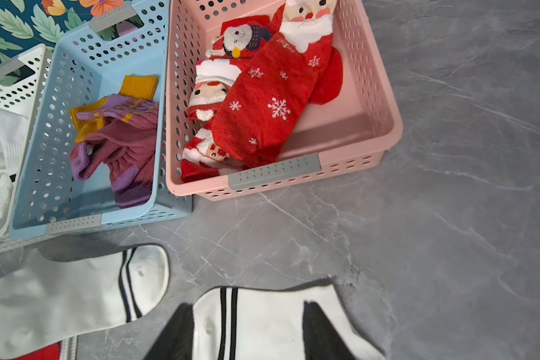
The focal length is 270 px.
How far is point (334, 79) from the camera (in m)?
0.319
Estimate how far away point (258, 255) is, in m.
0.292
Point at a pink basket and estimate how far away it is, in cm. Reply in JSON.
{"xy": [346, 131], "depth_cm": 30.0}
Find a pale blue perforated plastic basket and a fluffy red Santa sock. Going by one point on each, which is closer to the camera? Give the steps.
Pale blue perforated plastic basket: pixel (61, 204), depth ≈ 37.6 cm
Fluffy red Santa sock: pixel (269, 96), depth ≈ 29.3 cm
Compare the depths: 29.3 < 37.6
Closer to the camera: fluffy red Santa sock
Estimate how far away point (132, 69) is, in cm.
45.9
